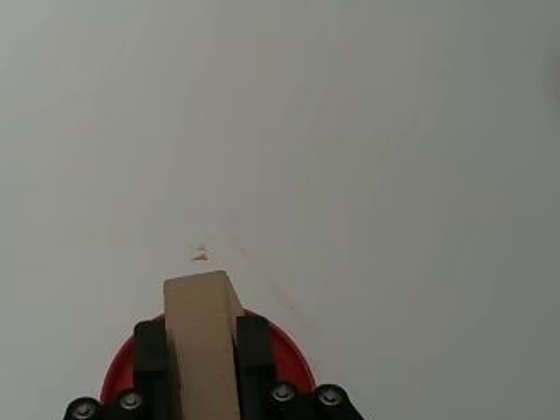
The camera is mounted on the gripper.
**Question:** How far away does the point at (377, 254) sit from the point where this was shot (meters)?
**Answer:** ~0.244 m

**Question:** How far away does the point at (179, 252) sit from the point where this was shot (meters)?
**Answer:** ~0.241 m

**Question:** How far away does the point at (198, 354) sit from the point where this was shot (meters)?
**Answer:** ~0.169 m

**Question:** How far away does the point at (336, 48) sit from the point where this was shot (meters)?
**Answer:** ~0.292 m

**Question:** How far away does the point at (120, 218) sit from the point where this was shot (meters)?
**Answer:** ~0.247 m

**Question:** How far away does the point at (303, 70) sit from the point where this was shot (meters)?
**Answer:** ~0.285 m

